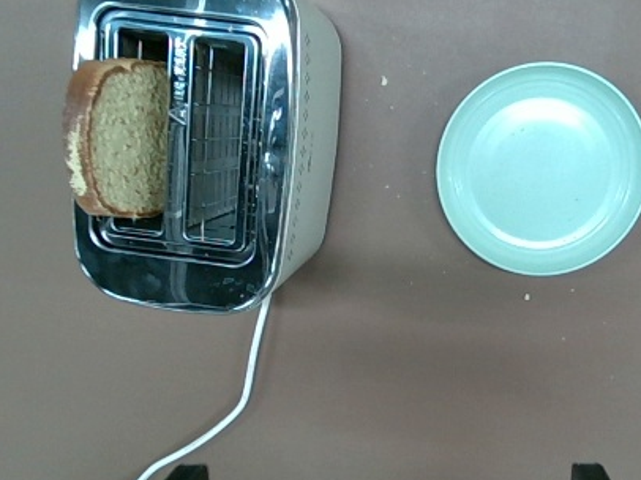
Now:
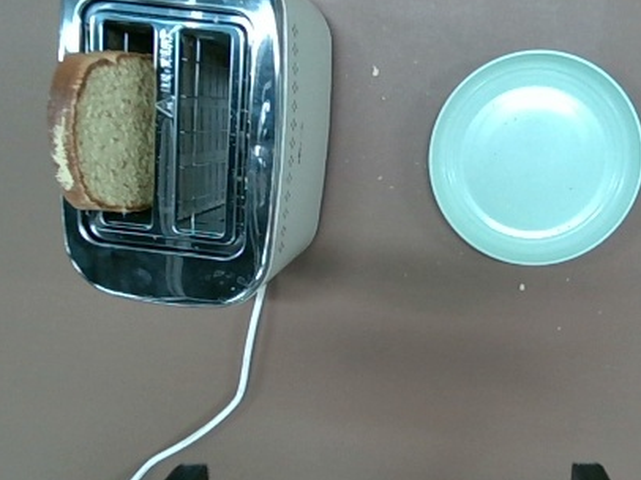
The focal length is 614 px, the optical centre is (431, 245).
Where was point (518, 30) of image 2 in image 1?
[526, 42]
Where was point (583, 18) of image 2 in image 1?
[591, 31]
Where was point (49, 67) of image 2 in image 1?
[63, 73]
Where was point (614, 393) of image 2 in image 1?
[618, 404]
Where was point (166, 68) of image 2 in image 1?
[180, 76]
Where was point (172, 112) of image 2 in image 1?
[185, 120]
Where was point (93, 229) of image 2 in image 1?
[104, 235]
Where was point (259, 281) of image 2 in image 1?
[268, 289]
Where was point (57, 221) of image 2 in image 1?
[68, 226]
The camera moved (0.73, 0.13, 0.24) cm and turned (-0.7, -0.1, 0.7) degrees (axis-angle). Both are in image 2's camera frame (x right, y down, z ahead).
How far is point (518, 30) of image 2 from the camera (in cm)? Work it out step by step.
Match in image 1: (526, 42)
Lens distortion: small
With the camera's turn undone = (526, 42) rotated by (0.7, 0.1, -0.7) degrees = (525, 32)
Parallax in x = 525 - 518 = 7 px, too small to triangulate
Estimated depth: about 56.6 cm
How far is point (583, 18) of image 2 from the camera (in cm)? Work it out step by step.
Match in image 1: (591, 31)
Lens distortion: small
With the camera's turn undone = (591, 31) rotated by (0.7, 0.1, -0.7) degrees = (590, 20)
Parallax in x = 590 - 583 = 7 px, too small to triangulate
Estimated depth: about 56.2 cm
